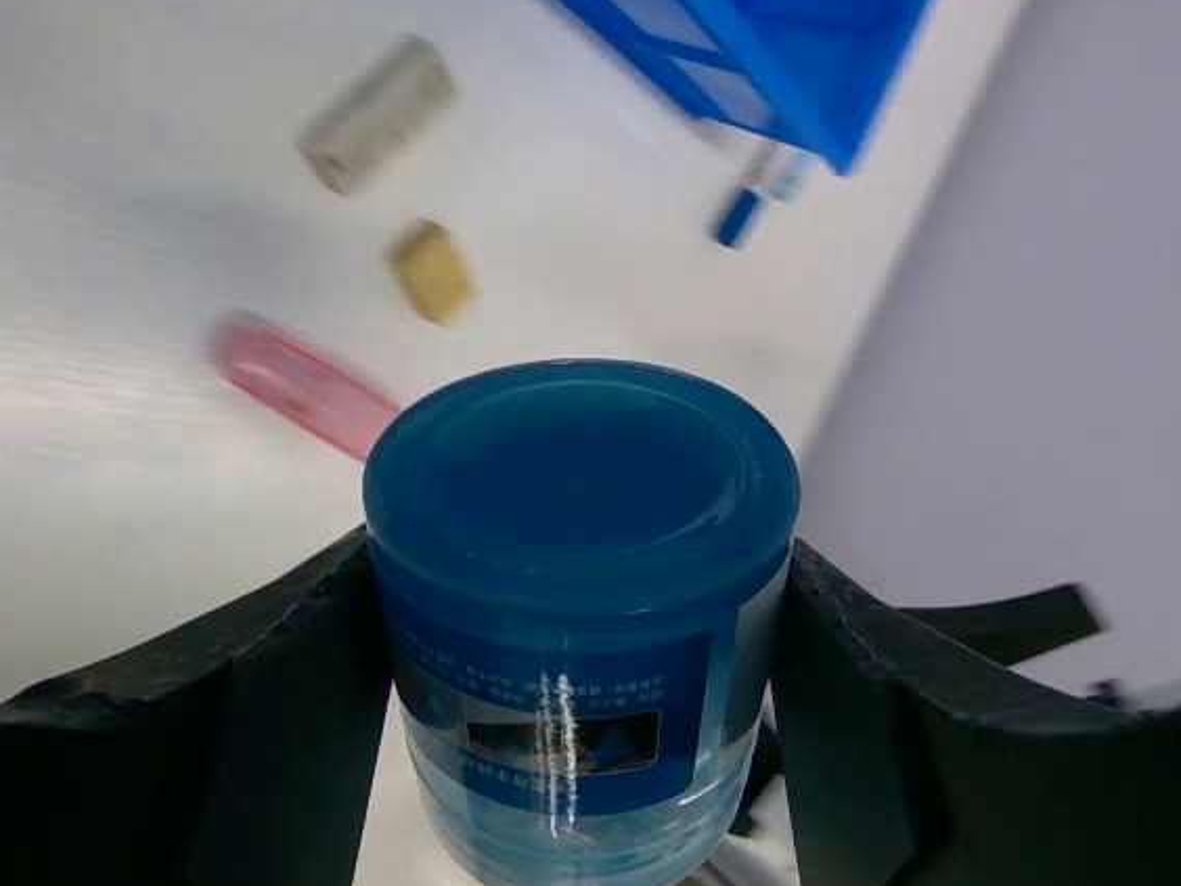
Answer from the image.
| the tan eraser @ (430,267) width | 2.4 cm |
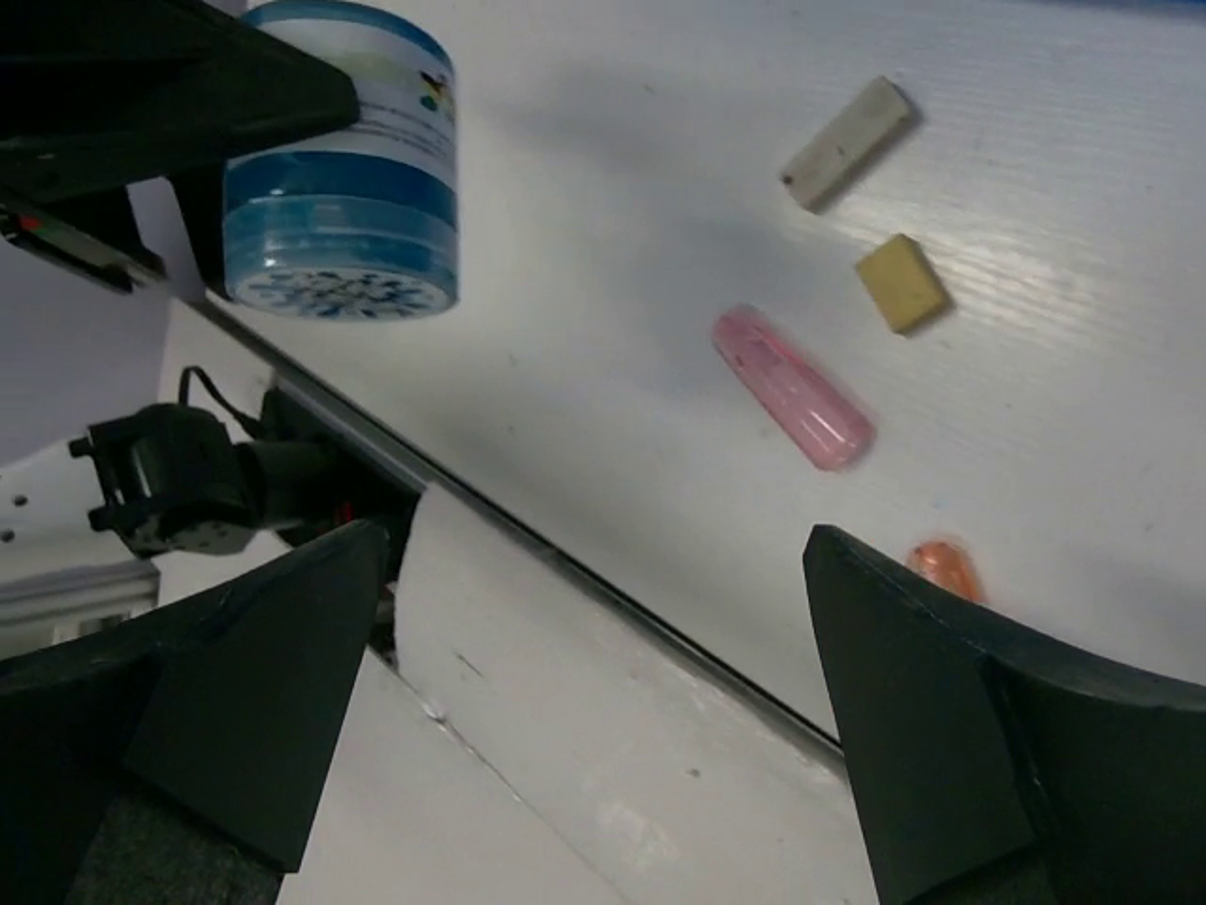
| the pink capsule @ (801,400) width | 2.5 cm |
